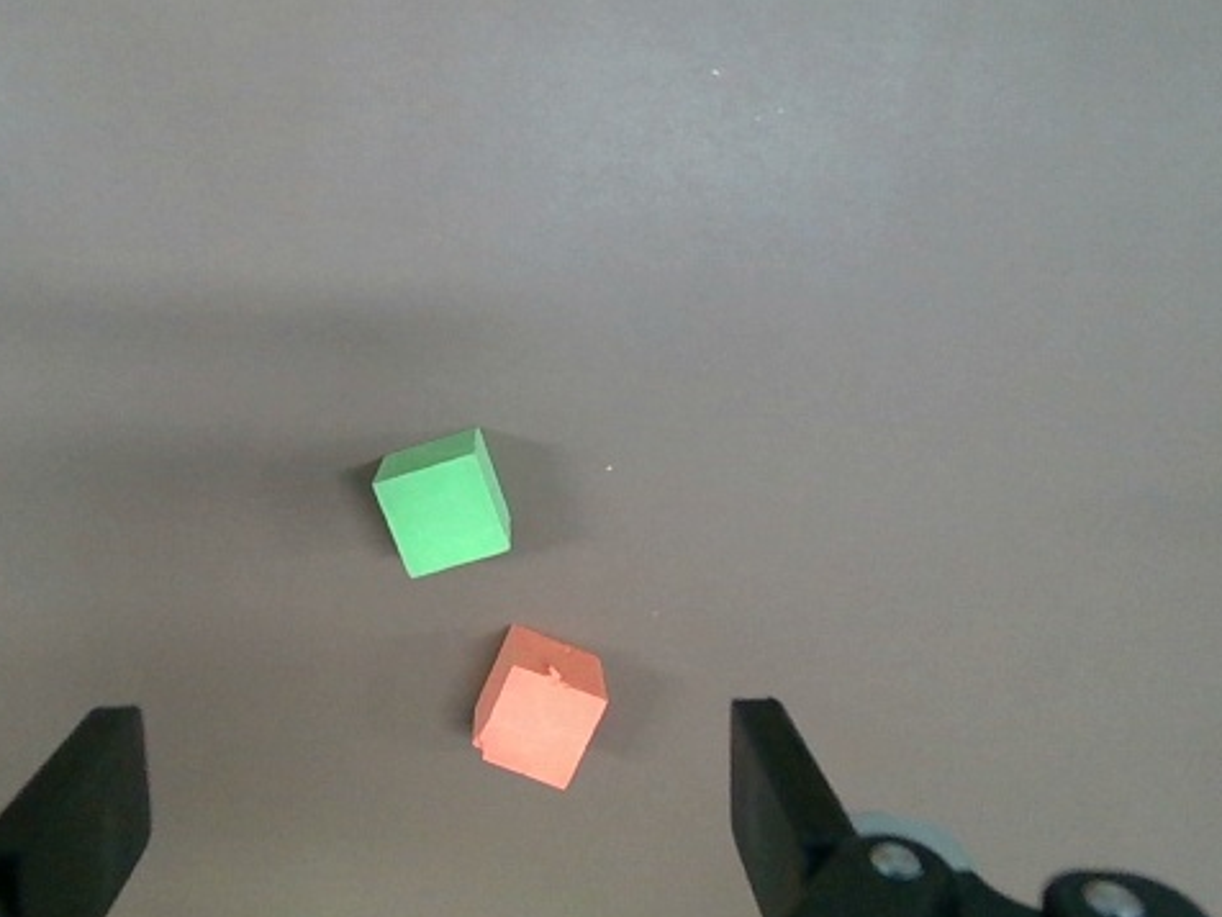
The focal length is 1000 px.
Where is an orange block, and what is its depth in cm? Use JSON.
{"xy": [542, 702], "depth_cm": 56.7}
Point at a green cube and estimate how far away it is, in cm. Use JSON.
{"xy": [440, 497], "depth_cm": 54.8}
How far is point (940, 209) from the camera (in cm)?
58.2
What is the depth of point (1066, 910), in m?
0.096
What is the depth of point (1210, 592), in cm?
61.8
